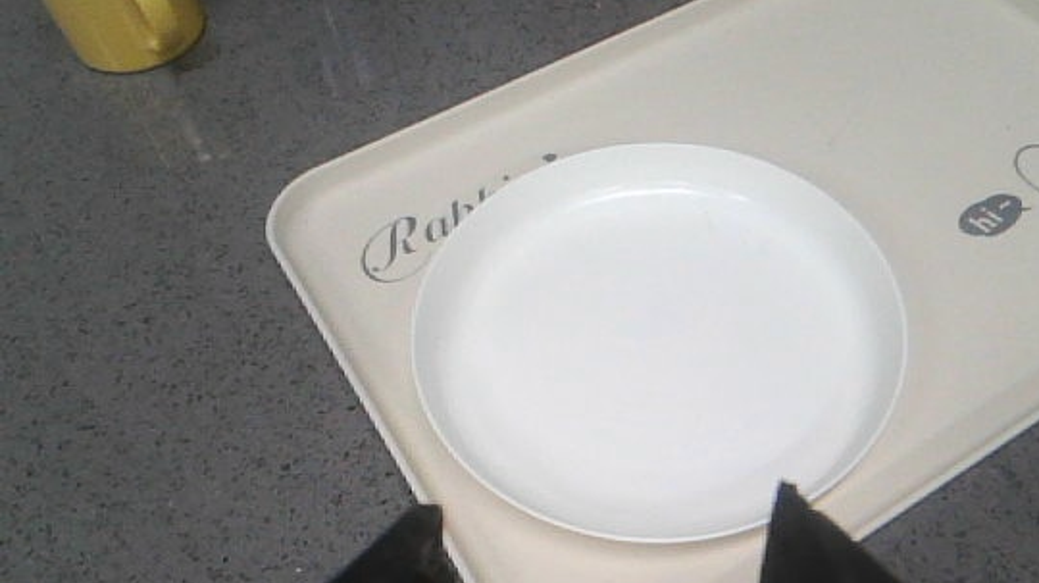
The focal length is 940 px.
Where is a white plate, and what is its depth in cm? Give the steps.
Location: (660, 329)
Opposite edges: (412, 343), (905, 343)
Span in pixels = 905 - 412 = 493 px
Real span ≈ 18.2 cm
Depth = focal length · real span / span in pixels = 940 · 18.2 / 493 = 34.7 cm
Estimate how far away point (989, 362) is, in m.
0.35
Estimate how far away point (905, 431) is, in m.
0.34
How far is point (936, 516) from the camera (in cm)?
32.2
